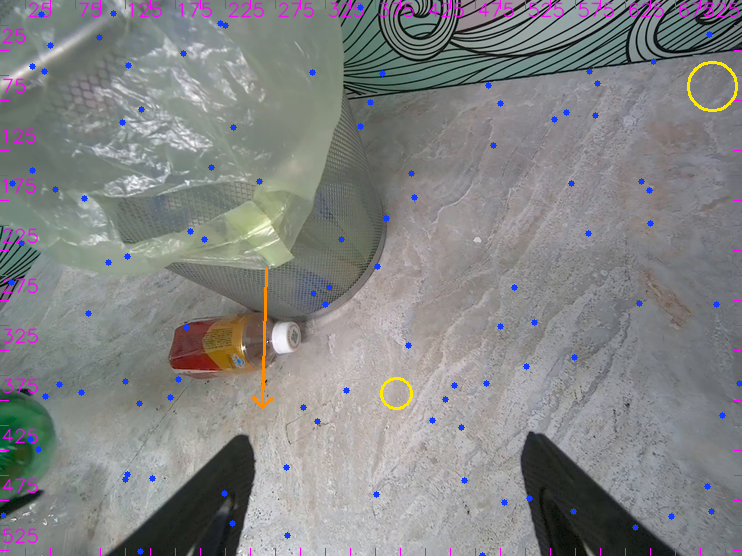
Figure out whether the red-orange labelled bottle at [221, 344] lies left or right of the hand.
left
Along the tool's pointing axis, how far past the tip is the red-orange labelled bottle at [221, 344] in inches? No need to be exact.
7
